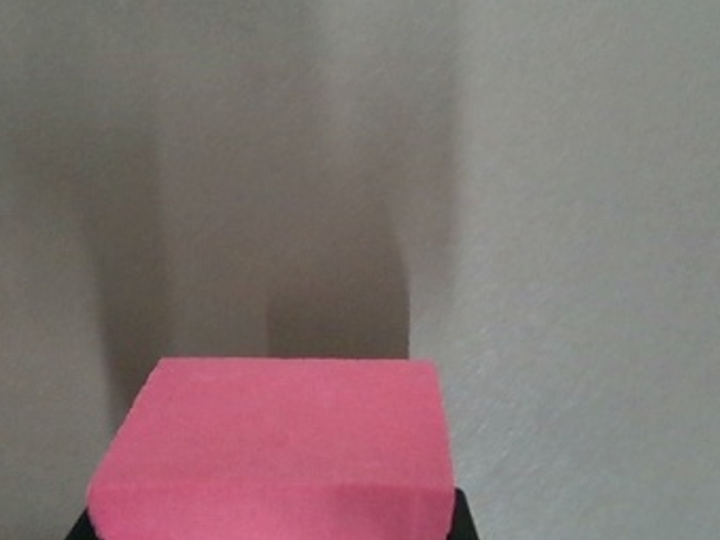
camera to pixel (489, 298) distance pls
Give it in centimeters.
20.3
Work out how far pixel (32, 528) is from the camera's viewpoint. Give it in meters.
0.213
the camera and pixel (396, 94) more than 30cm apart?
No
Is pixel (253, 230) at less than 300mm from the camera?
Yes
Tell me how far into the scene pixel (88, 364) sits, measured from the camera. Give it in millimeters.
203
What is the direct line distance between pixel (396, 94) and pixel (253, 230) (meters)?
0.047
